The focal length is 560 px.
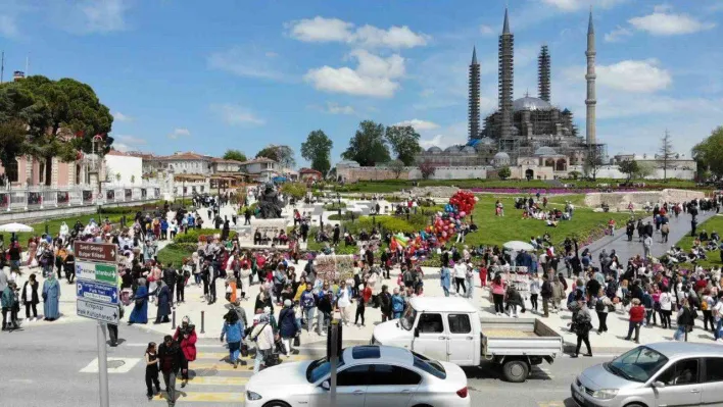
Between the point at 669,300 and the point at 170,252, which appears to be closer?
the point at 669,300

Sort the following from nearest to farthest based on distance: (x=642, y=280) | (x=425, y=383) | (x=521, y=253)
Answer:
(x=425, y=383) < (x=642, y=280) < (x=521, y=253)

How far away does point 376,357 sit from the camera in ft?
28.8

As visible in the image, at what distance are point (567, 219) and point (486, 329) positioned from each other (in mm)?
32215

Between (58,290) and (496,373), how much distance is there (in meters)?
11.7

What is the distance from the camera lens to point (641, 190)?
7175 centimetres

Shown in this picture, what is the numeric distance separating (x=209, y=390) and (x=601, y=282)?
13.3 meters

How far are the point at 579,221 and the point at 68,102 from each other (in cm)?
4256

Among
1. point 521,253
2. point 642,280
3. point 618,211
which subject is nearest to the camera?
point 642,280

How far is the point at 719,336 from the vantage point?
14531mm

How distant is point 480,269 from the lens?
20594 mm

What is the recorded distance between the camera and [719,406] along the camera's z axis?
8641mm

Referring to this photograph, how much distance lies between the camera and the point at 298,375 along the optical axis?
873 centimetres

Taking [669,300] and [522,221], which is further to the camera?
[522,221]

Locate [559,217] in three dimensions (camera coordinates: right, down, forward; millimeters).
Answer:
(14625, 1058, 41250)

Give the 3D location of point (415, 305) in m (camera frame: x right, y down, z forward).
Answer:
(1.07, 2.04, 11.12)

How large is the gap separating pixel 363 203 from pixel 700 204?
3175 cm

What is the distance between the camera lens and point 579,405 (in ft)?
30.0

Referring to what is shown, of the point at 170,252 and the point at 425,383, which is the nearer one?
the point at 425,383

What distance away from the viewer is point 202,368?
38.1 feet

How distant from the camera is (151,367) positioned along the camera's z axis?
9.80m

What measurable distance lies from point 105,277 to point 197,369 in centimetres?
595

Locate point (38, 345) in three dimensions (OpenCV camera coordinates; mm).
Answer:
(-7561, 3321, 13039)
